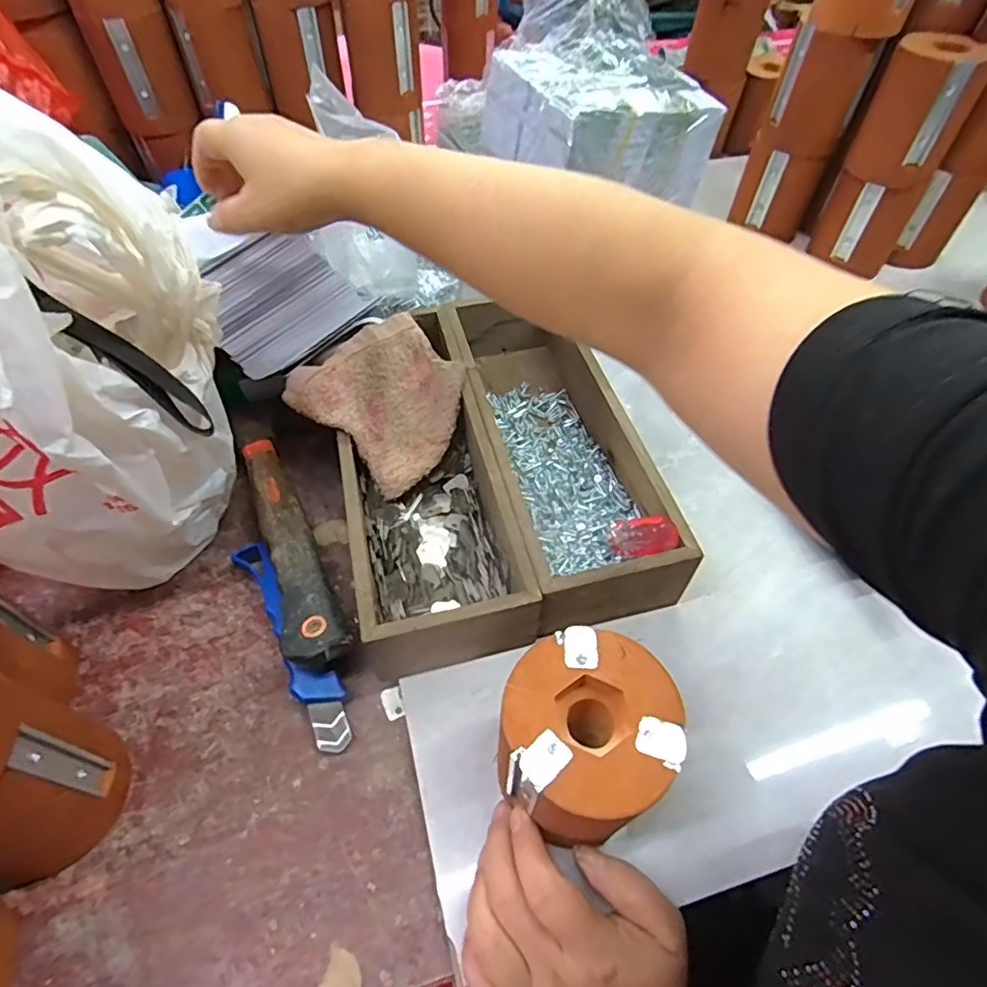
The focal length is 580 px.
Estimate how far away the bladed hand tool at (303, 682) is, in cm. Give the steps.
Edge pixels: (250, 544), (345, 750)
Physical size parallel to the image plane ≈ 14.7 cm
Size in pixels = √((345 - 250)² + (750 - 544)²) = 227 px
Distance from the camera = focal length · physical size / size in pixels = 580 · 14.7 / 227 = 37.6 cm
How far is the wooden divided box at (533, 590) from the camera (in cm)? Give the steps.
Edge pixels: (361, 643), (702, 548)
Physical size parallel to the image plane ≈ 25.9 cm
Size in pixels = √((702 - 361)² + (643 - 548)²) = 354 px
Distance from the camera = focal length · physical size / size in pixels = 580 · 25.9 / 354 = 42.4 cm
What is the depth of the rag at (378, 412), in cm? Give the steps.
Edge pixels: (300, 366), (418, 483)
Physical size parallel to the image plane ≈ 12.4 cm
Size in pixels = √((418 - 300)² + (483 - 366)²) = 166 px
Distance from the camera = focal length · physical size / size in pixels = 580 · 12.4 / 166 = 43.3 cm
